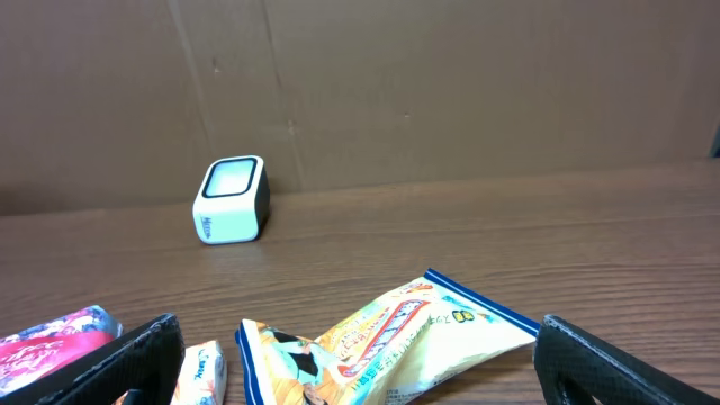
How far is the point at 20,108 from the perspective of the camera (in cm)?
64.7

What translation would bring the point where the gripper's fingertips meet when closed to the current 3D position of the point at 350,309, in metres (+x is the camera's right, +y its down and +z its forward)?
(-0.006, 0.074, 0.271)

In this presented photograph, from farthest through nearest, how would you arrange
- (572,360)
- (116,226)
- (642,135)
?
(116,226) → (642,135) → (572,360)

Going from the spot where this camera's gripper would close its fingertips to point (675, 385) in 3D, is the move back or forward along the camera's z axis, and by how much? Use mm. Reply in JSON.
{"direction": "back", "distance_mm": 35}

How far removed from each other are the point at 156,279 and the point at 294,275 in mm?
181

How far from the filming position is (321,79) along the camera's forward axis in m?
0.573

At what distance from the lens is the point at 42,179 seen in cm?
71.0

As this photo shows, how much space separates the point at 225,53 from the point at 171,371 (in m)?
0.575

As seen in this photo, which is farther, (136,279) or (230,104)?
(230,104)

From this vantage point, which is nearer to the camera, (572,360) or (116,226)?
(572,360)

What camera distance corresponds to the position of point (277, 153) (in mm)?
634

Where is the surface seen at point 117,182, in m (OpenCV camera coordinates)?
(-0.457, -0.035, 0.693)

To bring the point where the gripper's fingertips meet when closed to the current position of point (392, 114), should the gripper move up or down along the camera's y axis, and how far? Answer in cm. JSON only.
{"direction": "up", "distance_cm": 17.4}

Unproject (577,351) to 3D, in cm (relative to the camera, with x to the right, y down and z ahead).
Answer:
(4.7, 3.2, 7.7)

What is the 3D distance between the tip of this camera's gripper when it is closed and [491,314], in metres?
0.238

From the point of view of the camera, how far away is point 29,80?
0.622 m

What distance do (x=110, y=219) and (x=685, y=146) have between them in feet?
3.188

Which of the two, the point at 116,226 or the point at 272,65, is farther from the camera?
the point at 116,226

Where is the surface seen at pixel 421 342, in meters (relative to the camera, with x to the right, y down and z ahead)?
(0.047, 0.104, 0.267)

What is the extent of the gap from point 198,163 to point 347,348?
1.609 feet

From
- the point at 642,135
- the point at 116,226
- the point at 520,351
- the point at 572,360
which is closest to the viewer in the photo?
the point at 572,360

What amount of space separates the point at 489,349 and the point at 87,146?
0.747 metres

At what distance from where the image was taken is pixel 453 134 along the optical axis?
1.939 ft

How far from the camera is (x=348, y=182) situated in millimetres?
646

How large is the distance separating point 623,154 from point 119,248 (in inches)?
31.58

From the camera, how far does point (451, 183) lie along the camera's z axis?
60.8cm

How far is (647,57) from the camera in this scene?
518 millimetres
